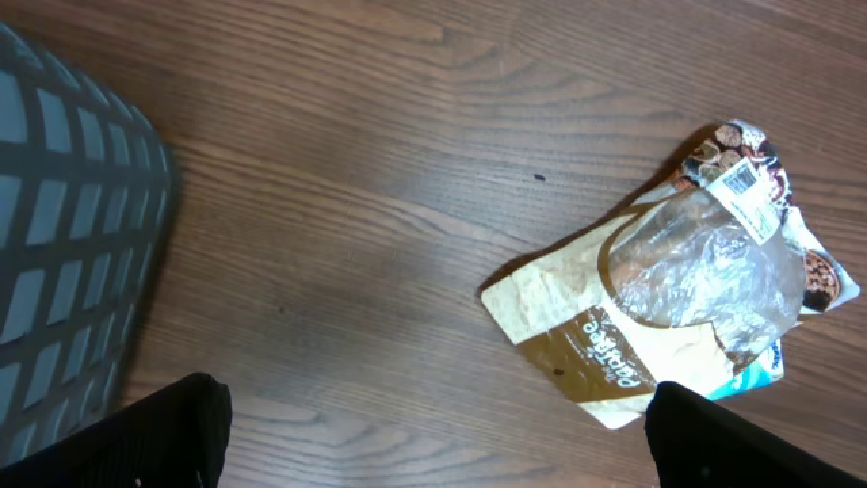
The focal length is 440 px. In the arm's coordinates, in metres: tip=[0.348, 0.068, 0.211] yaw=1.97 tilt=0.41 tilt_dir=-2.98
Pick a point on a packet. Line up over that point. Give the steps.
Packet: pixel (667, 298)
Going straight down, the gripper lands at: (402, 276)
Error right in the image ≈ 0.167 m
Error up in the image ≈ -0.009 m
Image right, in the arm's axes = (cos(yaw), sin(yaw)) = (cos(1.97), sin(1.97)) = (-0.389, 0.921)
Image up, in the arm's axes = (-sin(yaw), cos(yaw)) = (-0.921, -0.389)
Move = error right × image right + error up × image up = 0.167 × (-0.389, 0.921) + (-0.009) × (-0.921, -0.389) = (-0.057, 0.157) m
Goal = tip + move = (0.348, 0.068) + (-0.057, 0.157) = (0.291, 0.225) m
Distance to move = √((-0.057)² + 0.157²) = 0.167 m
Lined up before moving (within 0.02 m)? 0.167 ≥ 0.02, so no
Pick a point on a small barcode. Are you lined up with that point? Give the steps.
Small barcode: pixel (738, 180)
Going straight down, the gripper lands at: (402, 276)
Error right in the image ≈ 0.219 m
Error up in the image ≈ 0.068 m
Image right, in the arm's axes = (cos(yaw), sin(yaw)) = (cos(1.97), sin(1.97)) = (-0.389, 0.921)
Image up, in the arm's axes = (-sin(yaw), cos(yaw)) = (-0.921, -0.389)
Move = error right × image right + error up × image up = 0.219 × (-0.389, 0.921) + 0.068 × (-0.921, -0.389) = (-0.148, 0.175) m
Goal = tip + move = (0.348, 0.068) + (-0.148, 0.175) = (0.200, 0.243) m
Distance to move = √((-0.148)² + 0.175²) = 0.229 m
Lined up (within 0.02 m)? 0.229 ≥ 0.02, so no
